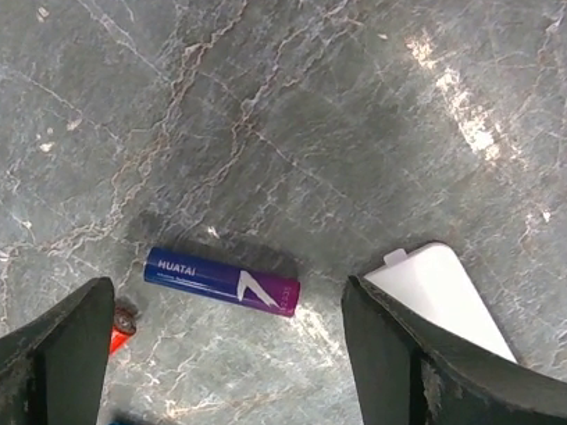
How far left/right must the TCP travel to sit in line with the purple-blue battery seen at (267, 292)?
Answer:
Right 0.4 inches.
